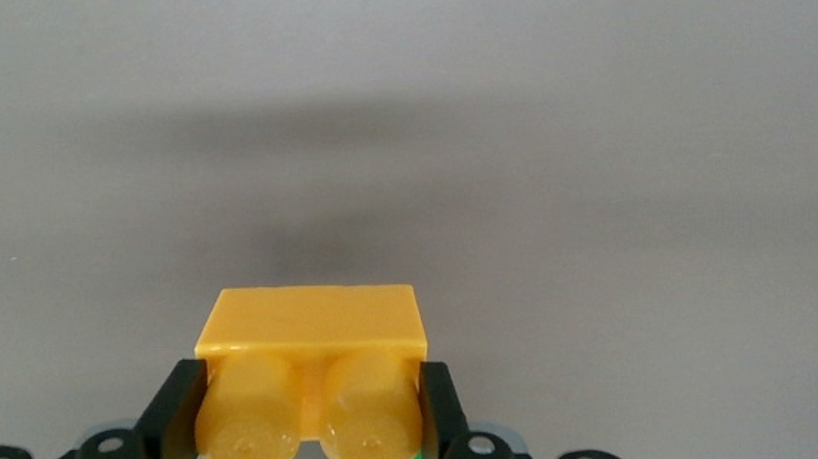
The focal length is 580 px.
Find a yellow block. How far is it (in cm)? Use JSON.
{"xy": [308, 362], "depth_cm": 15.3}
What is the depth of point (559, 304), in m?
0.391
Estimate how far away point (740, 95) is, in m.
0.357
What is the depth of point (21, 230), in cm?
36.4
